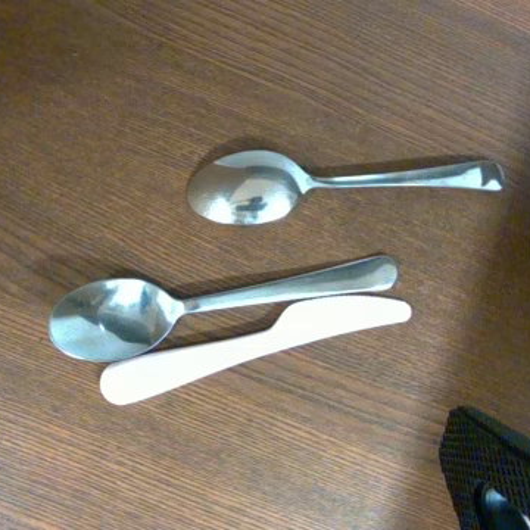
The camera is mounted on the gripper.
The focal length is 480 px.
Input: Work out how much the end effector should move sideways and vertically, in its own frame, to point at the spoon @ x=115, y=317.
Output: It's 2.1 in left and 2.2 in down.
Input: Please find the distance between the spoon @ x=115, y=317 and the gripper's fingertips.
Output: It measures 6.1 in.
